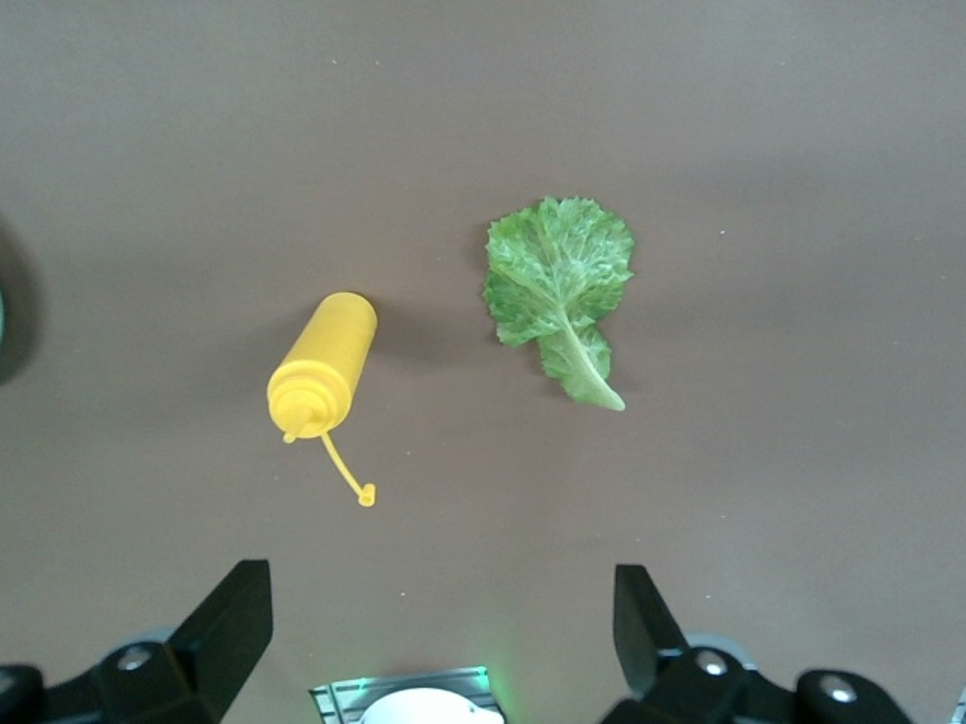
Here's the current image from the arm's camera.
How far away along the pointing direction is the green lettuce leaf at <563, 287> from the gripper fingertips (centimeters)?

28.1 centimeters

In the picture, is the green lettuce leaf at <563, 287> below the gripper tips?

no

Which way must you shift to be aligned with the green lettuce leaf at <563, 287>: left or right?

right

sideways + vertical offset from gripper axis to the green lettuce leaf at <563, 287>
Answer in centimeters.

right: 7.0 centimeters; up: 8.5 centimeters

